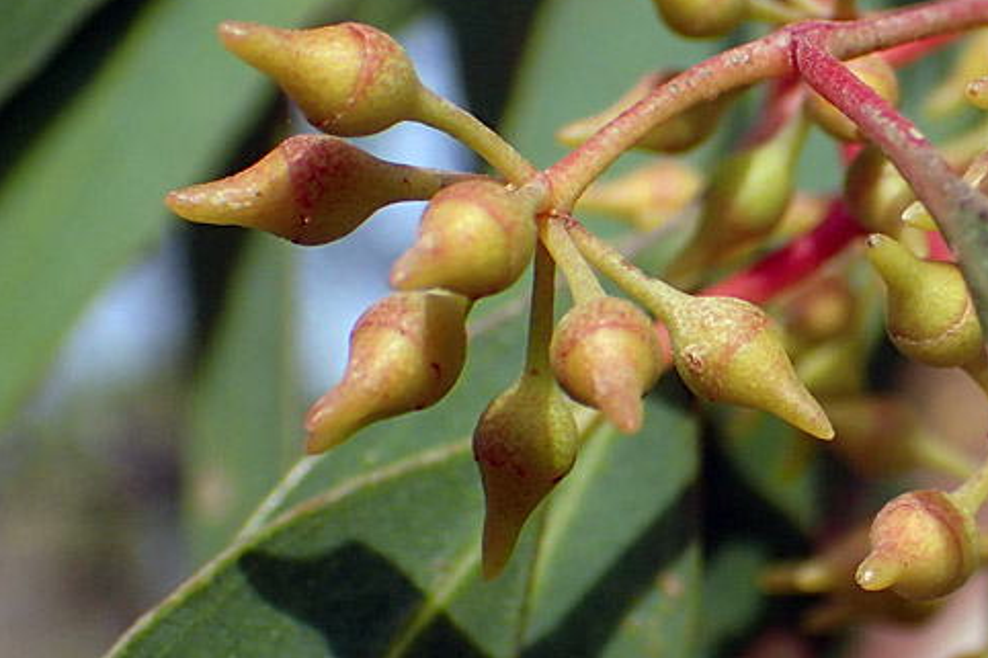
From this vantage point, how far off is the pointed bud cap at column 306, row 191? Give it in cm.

11.0 cm.

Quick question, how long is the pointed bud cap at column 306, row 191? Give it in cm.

1.2 cm.

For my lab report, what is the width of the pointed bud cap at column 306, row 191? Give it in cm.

0.5 cm.

